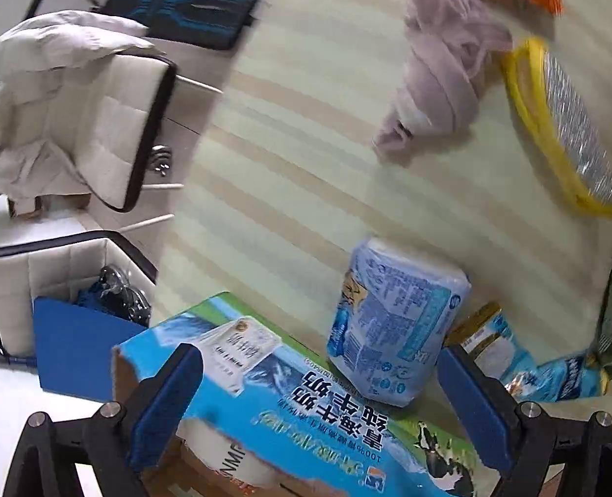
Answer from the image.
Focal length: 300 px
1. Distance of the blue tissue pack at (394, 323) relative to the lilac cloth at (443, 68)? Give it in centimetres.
~12.1 centimetres
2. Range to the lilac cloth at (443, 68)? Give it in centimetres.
~10.2 centimetres
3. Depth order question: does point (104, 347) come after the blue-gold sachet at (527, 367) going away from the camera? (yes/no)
yes
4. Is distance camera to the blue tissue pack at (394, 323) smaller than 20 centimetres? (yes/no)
yes
